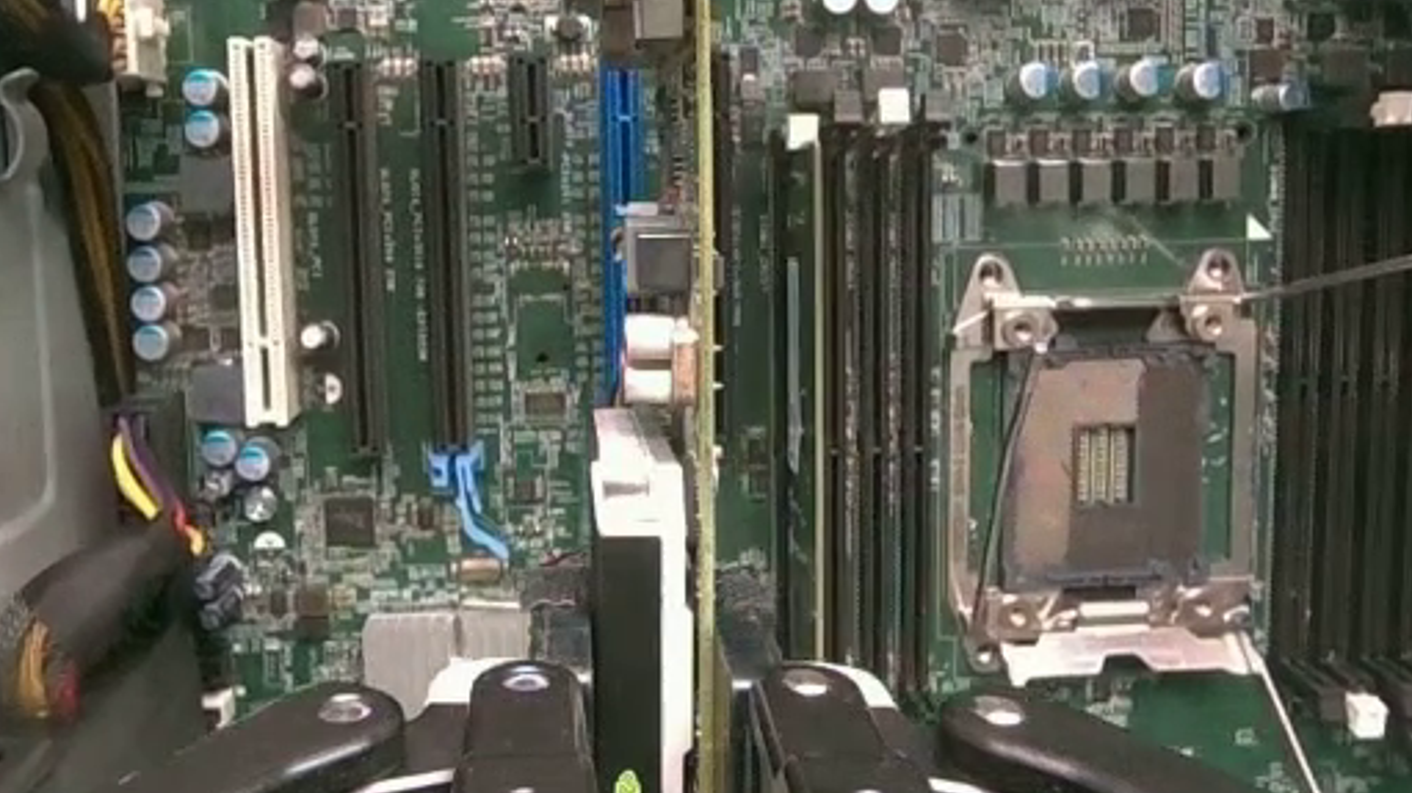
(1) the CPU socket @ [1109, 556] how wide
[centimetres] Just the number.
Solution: 7.6
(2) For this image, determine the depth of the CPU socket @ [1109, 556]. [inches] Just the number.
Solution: 10.4
